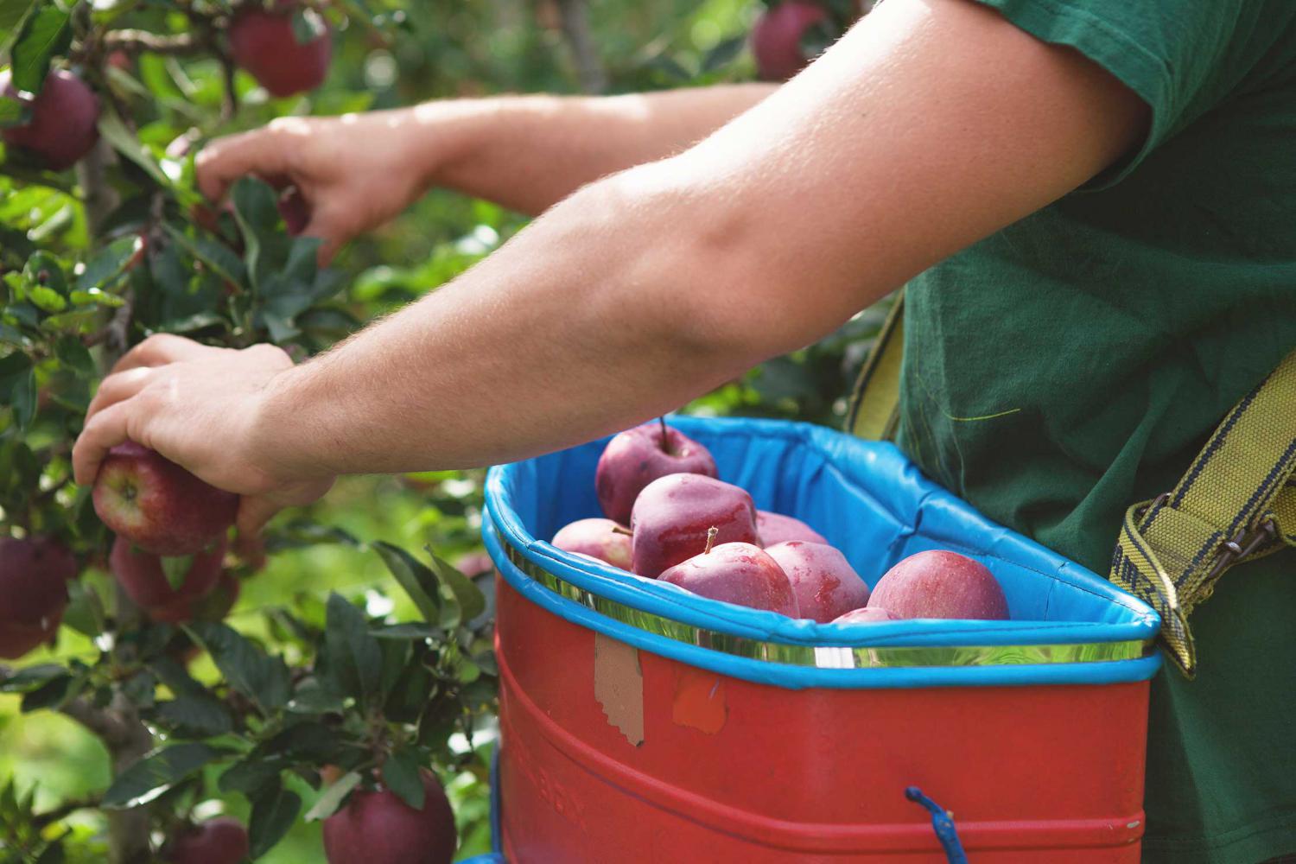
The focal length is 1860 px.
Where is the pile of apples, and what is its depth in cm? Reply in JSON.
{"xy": [751, 544], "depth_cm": 105.9}
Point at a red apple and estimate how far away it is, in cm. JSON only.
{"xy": [160, 503], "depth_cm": 120.2}
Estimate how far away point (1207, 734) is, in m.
1.00
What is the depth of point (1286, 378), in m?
0.98
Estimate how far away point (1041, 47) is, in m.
0.88
